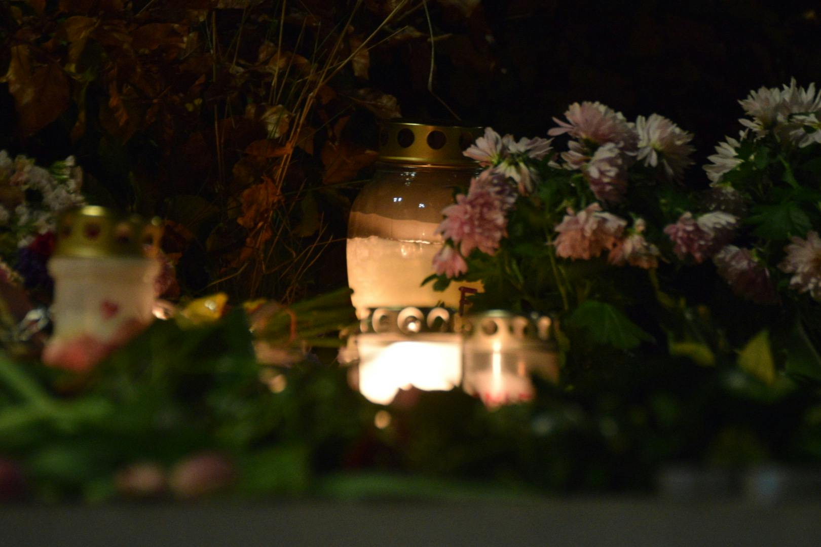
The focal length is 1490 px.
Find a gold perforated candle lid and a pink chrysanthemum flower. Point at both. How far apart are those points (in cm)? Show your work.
Gold perforated candle lid: pixel (106, 234), depth: about 91.1 cm
Pink chrysanthemum flower: pixel (597, 125), depth: about 123.0 cm
Offset in the image plane: about 35.4 cm
Depth offset = 123.0 - 91.1 = 31.9 cm
Distance = sqrt(offset in the image plane^2 + depth offset^2) = sqrt(35.4^2 + 31.9^2) = 47.7 cm
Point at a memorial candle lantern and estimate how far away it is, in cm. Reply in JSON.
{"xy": [406, 262], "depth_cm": 131.4}
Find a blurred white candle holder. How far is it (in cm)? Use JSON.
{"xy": [103, 276], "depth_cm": 91.9}
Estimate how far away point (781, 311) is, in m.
1.32
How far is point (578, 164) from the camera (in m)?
1.25
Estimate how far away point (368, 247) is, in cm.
133.7
